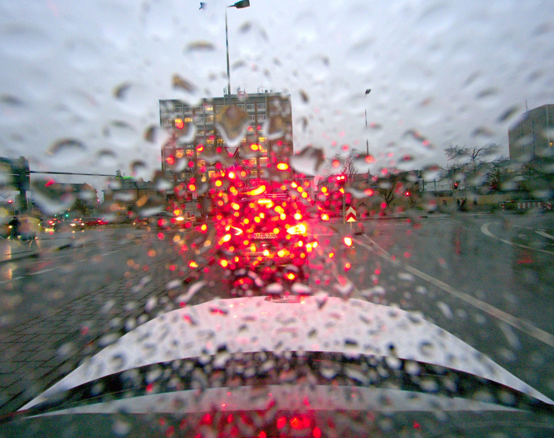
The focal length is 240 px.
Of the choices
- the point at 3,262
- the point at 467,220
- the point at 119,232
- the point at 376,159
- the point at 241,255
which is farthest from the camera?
the point at 119,232

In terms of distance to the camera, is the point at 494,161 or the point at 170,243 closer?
the point at 170,243

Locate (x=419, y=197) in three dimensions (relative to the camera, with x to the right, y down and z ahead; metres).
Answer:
(31.89, -4.78, 53.44)

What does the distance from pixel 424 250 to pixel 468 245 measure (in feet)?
6.50

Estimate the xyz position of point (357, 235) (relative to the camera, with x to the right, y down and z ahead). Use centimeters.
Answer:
(410, 82, 1228)

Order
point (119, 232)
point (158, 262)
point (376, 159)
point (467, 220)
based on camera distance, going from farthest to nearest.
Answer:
point (119, 232), point (467, 220), point (376, 159), point (158, 262)

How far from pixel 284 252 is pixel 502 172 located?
2092 inches

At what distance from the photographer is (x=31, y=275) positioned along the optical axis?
21.2 feet

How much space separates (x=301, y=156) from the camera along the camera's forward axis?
15.5 meters

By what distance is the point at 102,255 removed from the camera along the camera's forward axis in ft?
28.8

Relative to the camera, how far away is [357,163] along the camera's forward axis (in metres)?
12.0

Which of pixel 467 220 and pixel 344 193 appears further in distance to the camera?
pixel 467 220

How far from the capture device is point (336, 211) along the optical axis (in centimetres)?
1255

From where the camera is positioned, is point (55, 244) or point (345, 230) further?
point (55, 244)

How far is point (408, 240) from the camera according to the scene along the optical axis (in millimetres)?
9663

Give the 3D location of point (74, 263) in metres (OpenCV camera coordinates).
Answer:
(-6.32, 1.35, 7.73)

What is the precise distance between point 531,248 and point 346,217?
668cm

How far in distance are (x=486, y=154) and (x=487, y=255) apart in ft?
167

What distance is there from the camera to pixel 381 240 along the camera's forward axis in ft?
38.9

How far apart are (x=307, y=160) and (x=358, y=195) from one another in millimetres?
3896

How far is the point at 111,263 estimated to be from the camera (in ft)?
24.3

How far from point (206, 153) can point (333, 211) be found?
7.20 metres

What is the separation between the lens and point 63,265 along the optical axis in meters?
7.54
